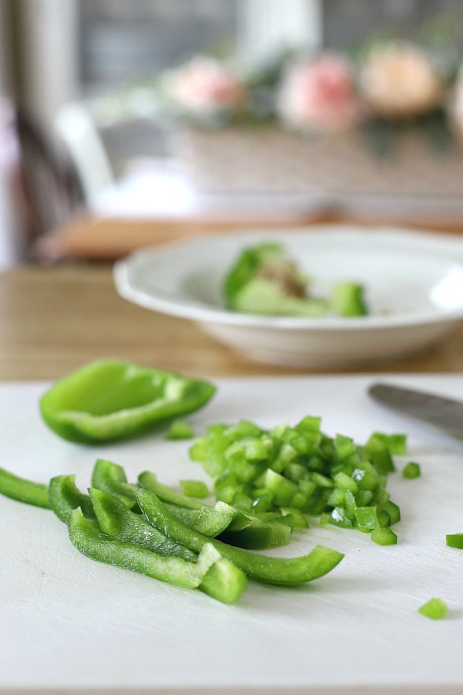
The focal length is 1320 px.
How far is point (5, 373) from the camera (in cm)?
70.1
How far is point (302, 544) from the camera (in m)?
0.569
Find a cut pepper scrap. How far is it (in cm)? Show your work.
Position in the image: (119, 400)
Opposite edges: (42, 411), (214, 389)
Span in the image = √((214 − 42)² + (411 − 389)²) = 173 px
Physical span ≈ 8.5 cm
Distance = focal length × physical span / span in the image = 1320 × 8.5 / 173 = 64.9 cm
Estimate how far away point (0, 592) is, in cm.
54.9
